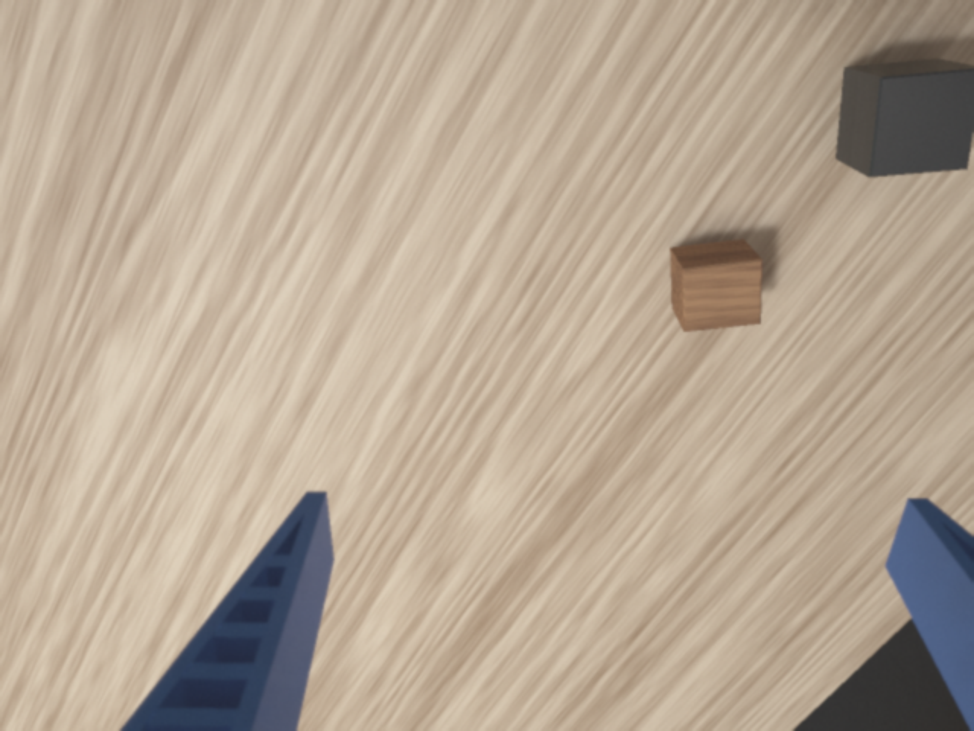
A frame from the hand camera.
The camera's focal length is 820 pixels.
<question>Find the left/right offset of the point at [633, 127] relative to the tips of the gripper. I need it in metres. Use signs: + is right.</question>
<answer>+0.046</answer>
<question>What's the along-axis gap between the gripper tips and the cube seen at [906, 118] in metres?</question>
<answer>0.244</answer>
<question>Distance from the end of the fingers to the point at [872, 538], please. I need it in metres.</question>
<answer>0.408</answer>
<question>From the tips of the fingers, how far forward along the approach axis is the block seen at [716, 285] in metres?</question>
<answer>0.246</answer>
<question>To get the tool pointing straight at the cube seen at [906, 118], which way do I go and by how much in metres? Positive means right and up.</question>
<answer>+0.148, +0.003</answer>
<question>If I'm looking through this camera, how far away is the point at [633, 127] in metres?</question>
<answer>0.371</answer>
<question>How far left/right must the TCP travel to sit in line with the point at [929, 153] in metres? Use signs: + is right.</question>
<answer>+0.161</answer>
